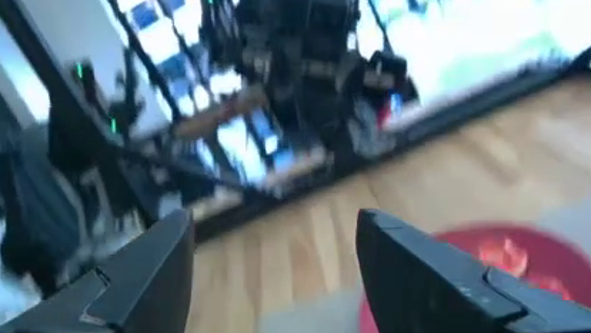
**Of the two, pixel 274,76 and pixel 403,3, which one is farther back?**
Probably pixel 403,3.

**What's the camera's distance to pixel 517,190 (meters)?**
I'd estimate 0.568 metres.

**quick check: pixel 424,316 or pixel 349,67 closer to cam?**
Pixel 424,316 is closer.

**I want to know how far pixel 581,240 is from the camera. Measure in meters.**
I'd say 0.461 metres.

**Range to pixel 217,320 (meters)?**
Somewhere near 0.597 metres.

